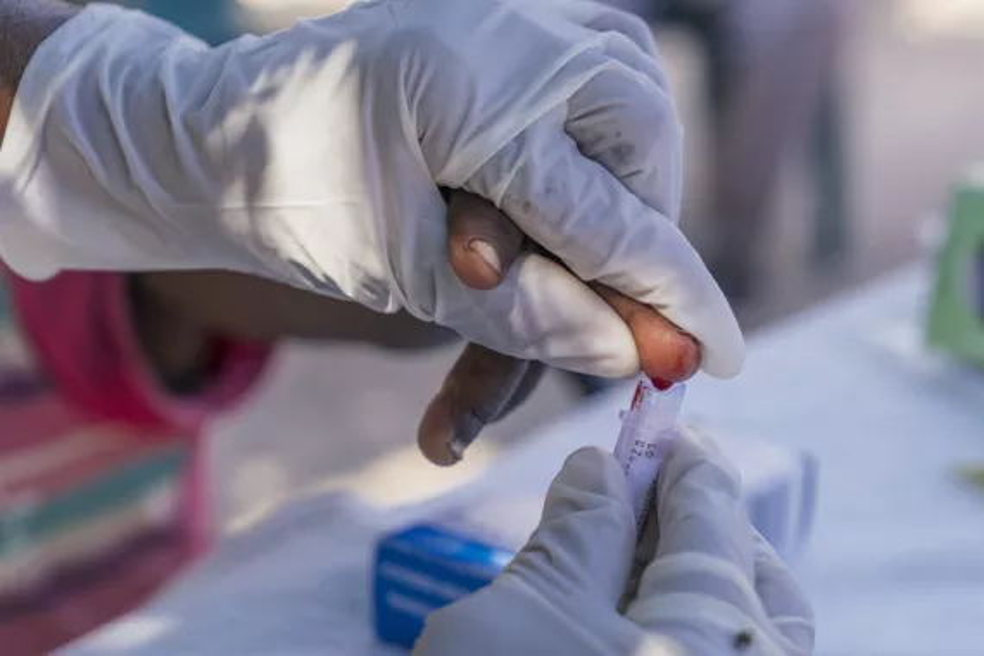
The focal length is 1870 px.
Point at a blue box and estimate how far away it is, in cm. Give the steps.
Pixel: (427, 577)
Edges: (373, 610), (484, 542)
Size in pixels = sqrt((484 - 373)**2 + (610 - 542)**2) = 130 px
Actual size ~ 4.0 cm
Distance from the camera = focal length * actual size / size in pixels = 1870 * 4.0 / 130 = 57.5 cm
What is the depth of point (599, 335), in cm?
49.8
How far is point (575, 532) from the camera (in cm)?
48.9
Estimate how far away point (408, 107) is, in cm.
48.3
